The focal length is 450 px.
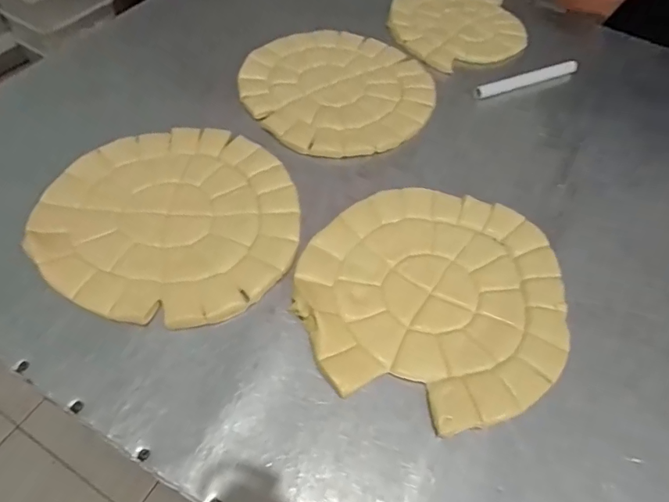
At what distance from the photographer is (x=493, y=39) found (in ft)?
2.744

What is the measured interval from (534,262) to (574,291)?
2.23 inches

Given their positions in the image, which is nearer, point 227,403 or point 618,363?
point 227,403

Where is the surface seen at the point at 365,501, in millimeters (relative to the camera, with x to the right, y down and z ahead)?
(28, 231, 418)

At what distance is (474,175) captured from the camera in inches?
25.82

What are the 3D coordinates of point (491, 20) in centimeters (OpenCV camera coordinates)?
(29.8, -43.7, 86.2)

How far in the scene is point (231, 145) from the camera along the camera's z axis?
638 millimetres

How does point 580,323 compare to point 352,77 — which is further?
point 352,77

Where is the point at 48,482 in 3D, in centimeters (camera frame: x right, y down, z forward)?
(-72.1, 58.2, 114.3)

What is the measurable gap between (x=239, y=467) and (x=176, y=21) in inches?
31.68

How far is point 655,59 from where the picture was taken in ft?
3.054

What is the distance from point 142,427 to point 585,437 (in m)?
0.437

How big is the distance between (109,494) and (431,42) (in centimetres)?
126.7

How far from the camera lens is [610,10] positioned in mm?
1002

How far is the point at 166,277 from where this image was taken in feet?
1.697

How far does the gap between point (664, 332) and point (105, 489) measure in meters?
1.240

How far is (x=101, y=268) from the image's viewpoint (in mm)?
519

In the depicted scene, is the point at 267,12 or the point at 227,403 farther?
the point at 267,12

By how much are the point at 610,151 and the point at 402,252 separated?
420 mm

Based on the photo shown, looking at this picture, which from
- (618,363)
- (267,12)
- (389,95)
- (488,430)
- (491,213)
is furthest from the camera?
(267,12)

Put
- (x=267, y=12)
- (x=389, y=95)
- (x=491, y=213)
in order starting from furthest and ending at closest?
1. (x=267, y=12)
2. (x=389, y=95)
3. (x=491, y=213)

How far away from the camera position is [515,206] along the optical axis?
0.632 meters

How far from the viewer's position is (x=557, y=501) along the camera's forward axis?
42.4 cm
